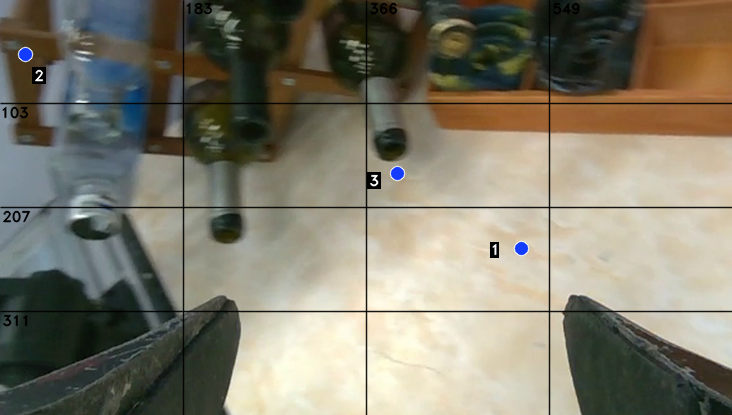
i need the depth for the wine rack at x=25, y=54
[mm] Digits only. 446
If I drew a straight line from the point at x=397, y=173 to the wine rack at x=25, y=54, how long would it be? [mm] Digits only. 311
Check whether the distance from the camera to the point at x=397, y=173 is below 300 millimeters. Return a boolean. False
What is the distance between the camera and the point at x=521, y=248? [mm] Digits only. 416
